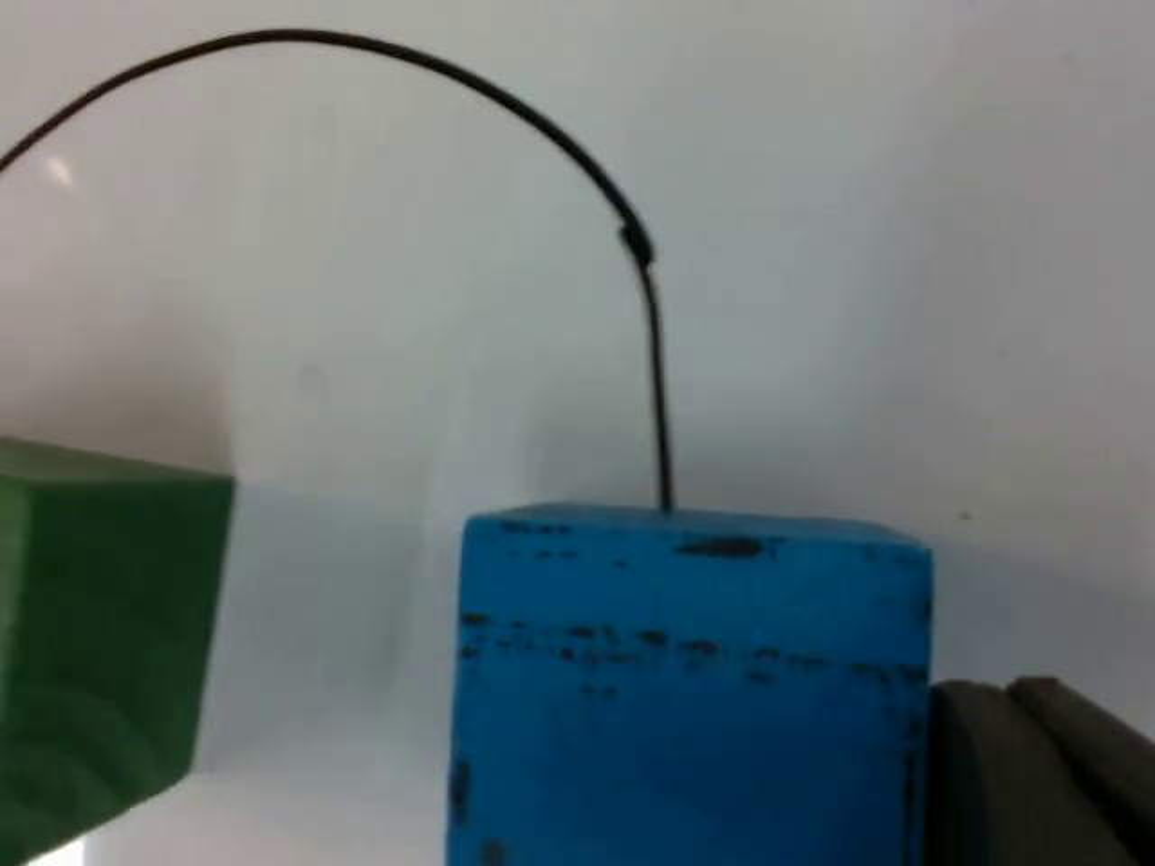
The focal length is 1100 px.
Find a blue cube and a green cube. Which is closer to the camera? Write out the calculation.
Blue cube: pixel (692, 686), depth: about 11.0 cm
Green cube: pixel (110, 542), depth: about 14.4 cm
Compare the depths: 11.0 < 14.4
Answer: blue cube
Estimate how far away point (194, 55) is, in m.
0.18
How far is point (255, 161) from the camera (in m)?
0.18
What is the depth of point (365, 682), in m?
0.17
